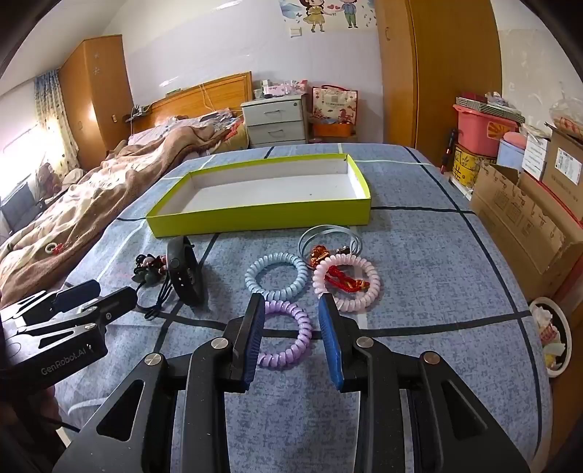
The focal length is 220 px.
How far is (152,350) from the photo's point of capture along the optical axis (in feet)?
0.464

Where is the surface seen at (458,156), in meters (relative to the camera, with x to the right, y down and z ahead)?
(0.817, -0.429, 0.799)

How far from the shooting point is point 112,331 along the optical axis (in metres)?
0.154

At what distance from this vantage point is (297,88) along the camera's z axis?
1.371 meters

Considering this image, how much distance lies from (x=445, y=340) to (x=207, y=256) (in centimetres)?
23.3

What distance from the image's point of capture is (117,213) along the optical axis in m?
0.534

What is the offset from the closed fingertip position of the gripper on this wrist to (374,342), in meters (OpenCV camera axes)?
(0.032, 0.001, -0.053)

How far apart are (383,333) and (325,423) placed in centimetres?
7.4

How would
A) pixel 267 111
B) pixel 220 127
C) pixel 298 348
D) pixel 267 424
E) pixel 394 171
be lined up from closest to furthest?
1. pixel 267 424
2. pixel 298 348
3. pixel 394 171
4. pixel 267 111
5. pixel 220 127

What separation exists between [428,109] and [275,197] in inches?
40.18

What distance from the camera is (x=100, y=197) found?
1.941ft

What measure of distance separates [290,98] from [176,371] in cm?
146.9

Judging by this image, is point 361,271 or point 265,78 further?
point 265,78

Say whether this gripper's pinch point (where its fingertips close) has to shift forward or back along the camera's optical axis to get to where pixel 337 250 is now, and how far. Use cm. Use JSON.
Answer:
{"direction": "forward", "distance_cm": 6.8}

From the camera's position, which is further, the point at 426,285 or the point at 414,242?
the point at 414,242

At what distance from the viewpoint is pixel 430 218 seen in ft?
0.757

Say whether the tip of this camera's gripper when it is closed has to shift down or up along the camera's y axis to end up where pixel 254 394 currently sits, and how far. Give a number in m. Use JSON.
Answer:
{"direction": "down", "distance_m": 0.058}

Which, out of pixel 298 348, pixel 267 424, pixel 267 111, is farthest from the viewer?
pixel 267 111

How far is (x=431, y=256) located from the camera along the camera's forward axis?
0.187 m

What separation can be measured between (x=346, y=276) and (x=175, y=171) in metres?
0.495

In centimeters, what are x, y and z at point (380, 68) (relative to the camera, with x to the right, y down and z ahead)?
(71.2, -138.3, 125.1)

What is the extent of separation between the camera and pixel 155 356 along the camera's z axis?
65 mm

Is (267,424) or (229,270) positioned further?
(229,270)

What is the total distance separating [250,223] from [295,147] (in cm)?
30.8

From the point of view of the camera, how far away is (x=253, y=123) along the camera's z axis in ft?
4.303

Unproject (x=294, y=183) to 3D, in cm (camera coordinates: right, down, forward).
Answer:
(0.7, -9.2, 32.9)

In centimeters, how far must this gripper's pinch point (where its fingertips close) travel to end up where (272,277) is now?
6.9
